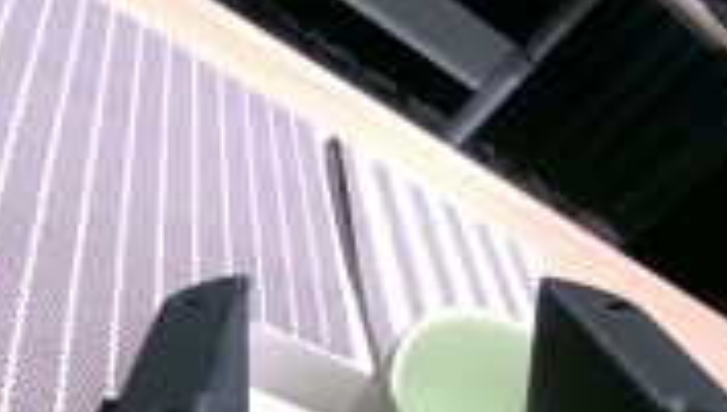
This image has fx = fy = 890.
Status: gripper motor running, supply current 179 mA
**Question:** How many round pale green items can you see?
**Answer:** I can see one round pale green item.

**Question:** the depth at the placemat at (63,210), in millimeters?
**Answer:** 257 mm

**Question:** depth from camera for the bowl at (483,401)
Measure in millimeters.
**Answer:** 232 mm

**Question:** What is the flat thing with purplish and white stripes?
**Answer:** It looks like a striped placemat.

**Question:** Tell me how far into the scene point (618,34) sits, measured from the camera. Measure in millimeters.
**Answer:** 2579 mm

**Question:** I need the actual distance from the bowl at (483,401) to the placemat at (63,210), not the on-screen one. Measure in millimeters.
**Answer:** 132 mm

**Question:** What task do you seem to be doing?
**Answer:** I seem to be reaching towards items on a striped mat, perhaps to pick one up or arrange them.

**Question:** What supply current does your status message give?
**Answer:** 179 mA

